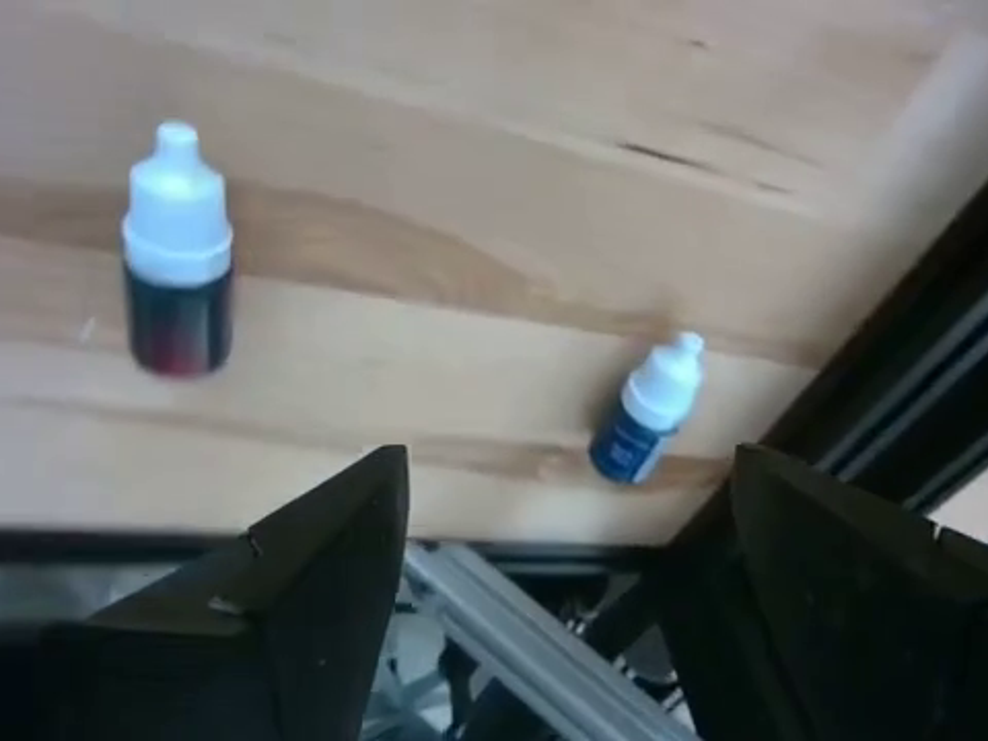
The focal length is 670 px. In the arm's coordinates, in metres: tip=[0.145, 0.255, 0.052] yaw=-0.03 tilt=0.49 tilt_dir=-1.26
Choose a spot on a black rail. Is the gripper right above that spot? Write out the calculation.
Black rail: at (982, 309)
Where the gripper would land: (523, 258)
Error right in the image ≈ 0.118 m
Error up in the image ≈ -0.022 m
Image right, in the arm's axes = (cos(yaw), sin(yaw)) = (cos(-0.03), sin(-0.03)) = (1.000, -0.030)
Image up, in the arm's axes = (-sin(yaw), cos(yaw)) = (0.030, 1.000)
Move = error right * image right + error up * image up = 0.118 * (1.000, -0.030) + (-0.022) * (0.030, 1.000) = (0.117, -0.026) m
Goal = tip + move = (0.145, 0.255) + (0.117, -0.026) = (0.262, 0.229) m
Distance to move = sqrt(0.117^2 + (-0.026)^2) = 0.120 m
Lined up (within 0.02 m)? 0.120 >= 0.02, so no
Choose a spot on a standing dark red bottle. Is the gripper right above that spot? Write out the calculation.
Standing dark red bottle: at (178, 252)
Where the gripper would land: (523, 258)
Error right in the image ≈ -0.063 m
Error up in the image ≈ 0.023 m
Image right, in the arm's axes = (cos(yaw), sin(yaw)) = (cos(-0.03), sin(-0.03)) = (1.000, -0.030)
Image up, in the arm's axes = (-sin(yaw), cos(yaw)) = (0.030, 1.000)
Move = error right * image right + error up * image up = -0.063 * (1.000, -0.030) + 0.023 * (0.030, 1.000) = (-0.062, 0.025) m
Goal = tip + move = (0.145, 0.255) + (-0.062, 0.025) = (0.083, 0.280) m
Distance to move = sqrt((-0.062)^2 + 0.025^2) = 0.067 m
Lined up (within 0.02 m)? 0.067 >= 0.02, so no
